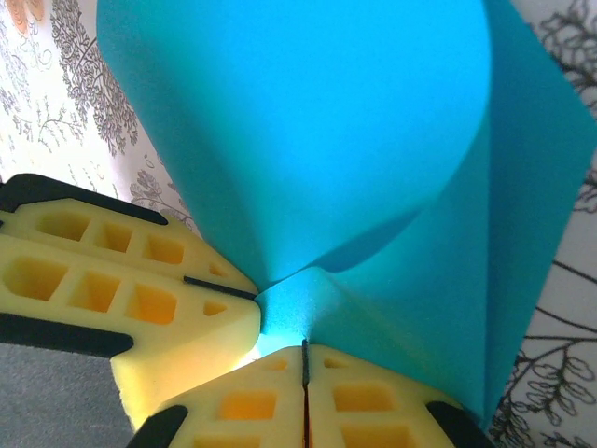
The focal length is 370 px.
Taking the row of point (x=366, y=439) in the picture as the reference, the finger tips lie above it.
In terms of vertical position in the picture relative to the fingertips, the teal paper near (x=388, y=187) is further up.
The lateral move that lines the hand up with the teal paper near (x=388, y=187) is 1.4 cm to the right.
